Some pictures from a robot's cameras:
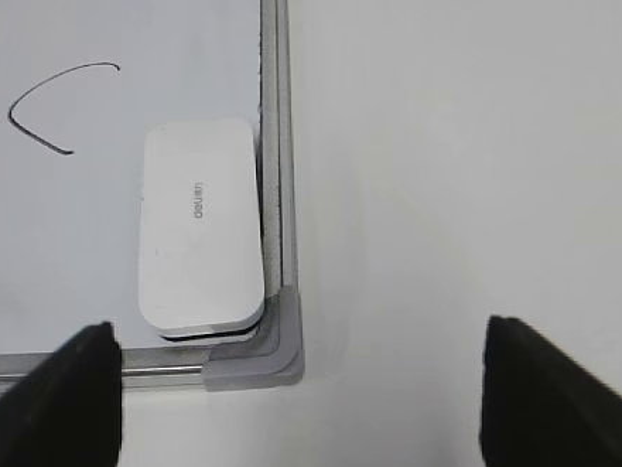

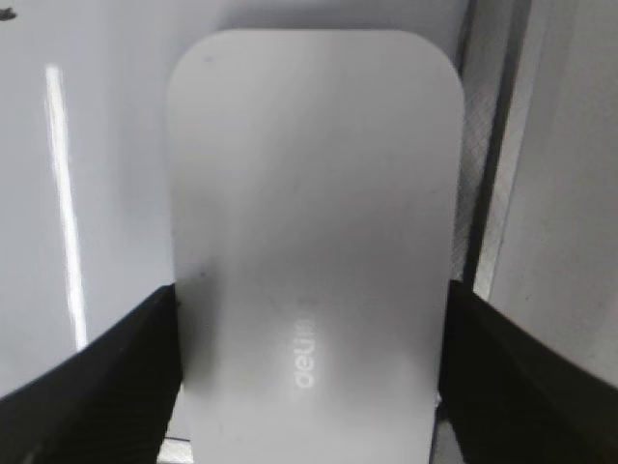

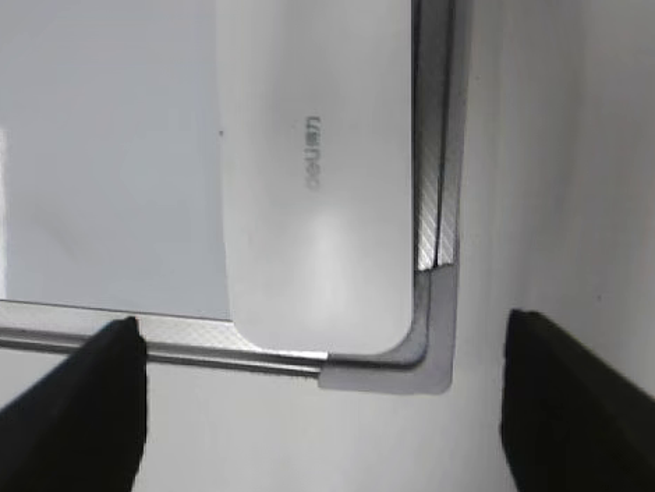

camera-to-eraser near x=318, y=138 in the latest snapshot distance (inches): 10.0
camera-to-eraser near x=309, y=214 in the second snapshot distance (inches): 3.9
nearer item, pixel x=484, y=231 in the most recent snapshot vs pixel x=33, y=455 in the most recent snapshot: pixel x=33, y=455 in the most recent snapshot
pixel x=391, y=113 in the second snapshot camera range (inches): 3.8
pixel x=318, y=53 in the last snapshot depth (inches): 9.8
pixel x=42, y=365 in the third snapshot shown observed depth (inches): 11.4
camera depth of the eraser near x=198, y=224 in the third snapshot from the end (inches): 14.2
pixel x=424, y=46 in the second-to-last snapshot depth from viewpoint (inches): 3.7
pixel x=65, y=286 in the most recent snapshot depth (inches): 11.1
